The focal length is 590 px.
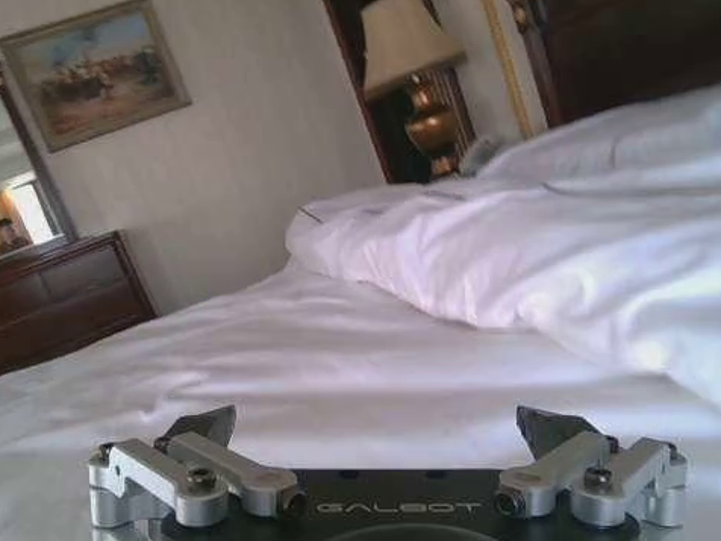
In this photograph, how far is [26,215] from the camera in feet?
10.074

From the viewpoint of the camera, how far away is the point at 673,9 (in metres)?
1.467

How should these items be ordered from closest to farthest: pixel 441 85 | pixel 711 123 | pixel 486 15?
pixel 711 123
pixel 486 15
pixel 441 85

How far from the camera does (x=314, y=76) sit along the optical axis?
3.526m

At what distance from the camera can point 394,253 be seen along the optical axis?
80.5cm

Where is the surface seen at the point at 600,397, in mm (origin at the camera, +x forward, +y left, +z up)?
(428, -173, -92)

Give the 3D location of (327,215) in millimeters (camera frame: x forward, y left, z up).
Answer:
(1357, 75, 124)

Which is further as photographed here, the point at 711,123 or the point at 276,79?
the point at 276,79

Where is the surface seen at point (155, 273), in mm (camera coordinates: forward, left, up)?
(3327, 1159, -17)

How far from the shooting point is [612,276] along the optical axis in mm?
432

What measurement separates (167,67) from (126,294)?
4.281 feet

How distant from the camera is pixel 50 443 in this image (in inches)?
30.96

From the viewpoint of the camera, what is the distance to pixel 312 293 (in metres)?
1.121

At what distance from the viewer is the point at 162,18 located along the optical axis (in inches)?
127.33

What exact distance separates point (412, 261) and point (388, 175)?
9.422 ft

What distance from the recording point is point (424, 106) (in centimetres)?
237.2

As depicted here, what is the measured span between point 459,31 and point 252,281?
1.844m

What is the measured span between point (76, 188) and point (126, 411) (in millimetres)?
2740

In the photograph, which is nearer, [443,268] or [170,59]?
[443,268]

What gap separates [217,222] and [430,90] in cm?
157.7

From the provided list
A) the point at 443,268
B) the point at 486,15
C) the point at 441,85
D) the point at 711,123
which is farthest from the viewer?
the point at 441,85

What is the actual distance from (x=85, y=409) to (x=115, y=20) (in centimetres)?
290.3
